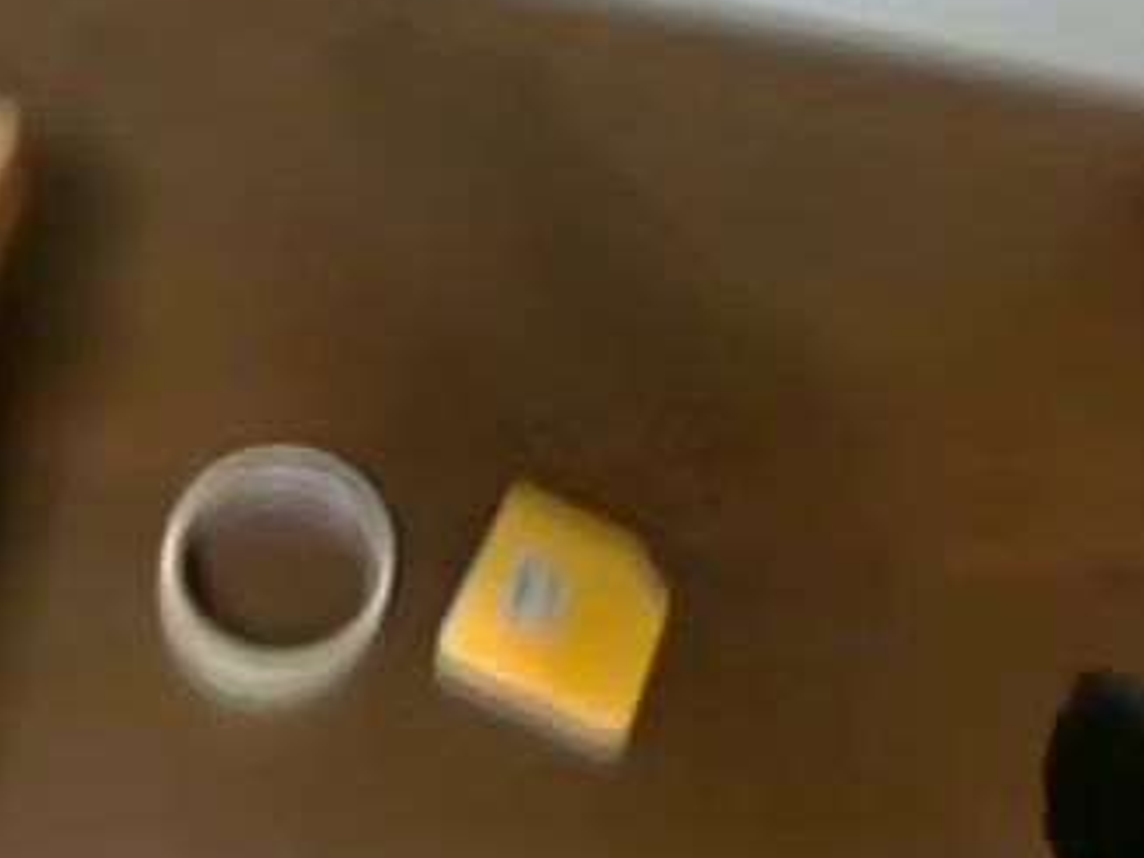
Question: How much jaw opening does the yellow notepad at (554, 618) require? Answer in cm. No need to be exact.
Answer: Around 8cm, I'd say.

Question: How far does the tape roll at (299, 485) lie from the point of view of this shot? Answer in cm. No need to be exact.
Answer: Around 48cm.

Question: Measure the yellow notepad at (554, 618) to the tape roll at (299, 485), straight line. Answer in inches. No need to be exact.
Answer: Around 5in, point to point.

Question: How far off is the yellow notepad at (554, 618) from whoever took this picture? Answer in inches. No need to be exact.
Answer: 18in, roughly.

